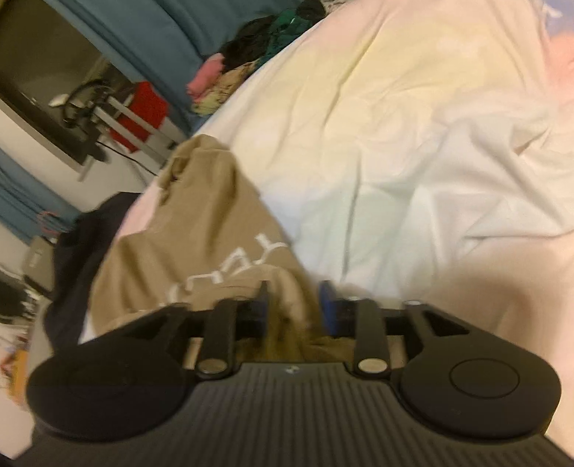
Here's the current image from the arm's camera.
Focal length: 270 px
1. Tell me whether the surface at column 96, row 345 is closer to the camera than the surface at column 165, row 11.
Yes.
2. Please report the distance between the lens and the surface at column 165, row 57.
112.3 centimeters.
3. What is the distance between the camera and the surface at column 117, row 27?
93.3 centimeters.
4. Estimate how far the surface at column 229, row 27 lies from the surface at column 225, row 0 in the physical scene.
17.2 centimeters.
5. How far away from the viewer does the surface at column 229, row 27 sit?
113.0 centimeters.
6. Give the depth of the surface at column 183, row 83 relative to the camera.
122.4 centimeters.
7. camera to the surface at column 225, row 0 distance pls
103.6 centimeters.
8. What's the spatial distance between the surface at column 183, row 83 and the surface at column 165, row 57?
19.1 centimeters.
